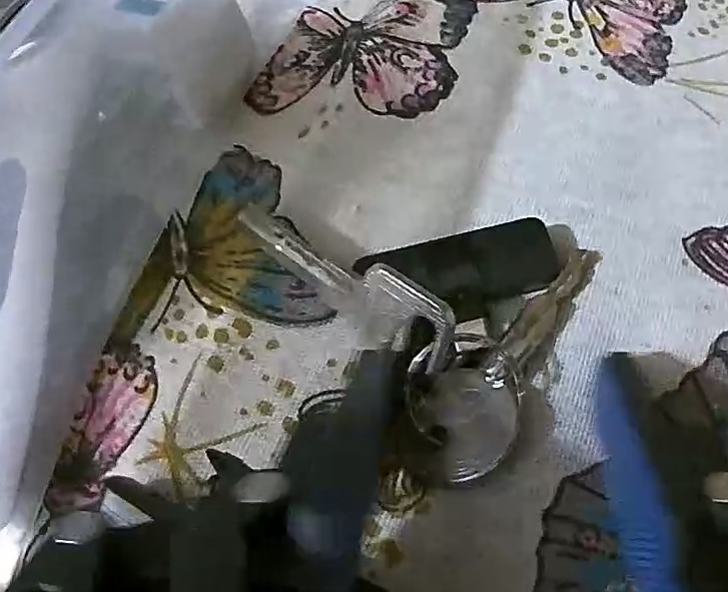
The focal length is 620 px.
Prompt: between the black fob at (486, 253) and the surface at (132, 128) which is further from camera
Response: surface at (132, 128)

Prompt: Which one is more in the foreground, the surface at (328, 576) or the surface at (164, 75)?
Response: surface at (328, 576)

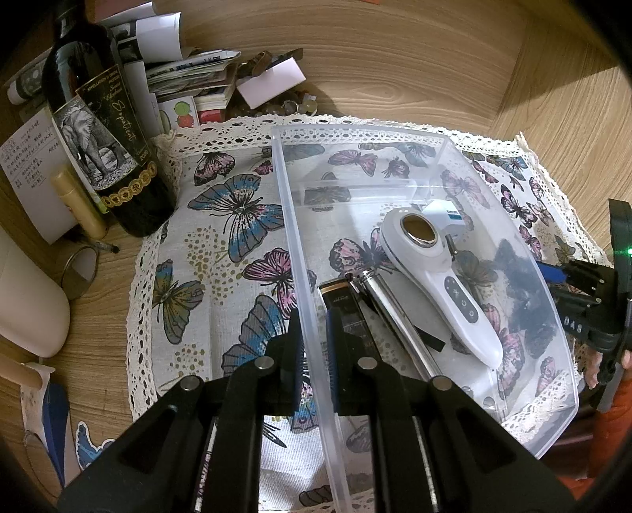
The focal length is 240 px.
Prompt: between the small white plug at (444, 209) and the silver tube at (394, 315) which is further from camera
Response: small white plug

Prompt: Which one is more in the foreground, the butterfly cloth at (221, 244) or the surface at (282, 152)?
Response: surface at (282, 152)

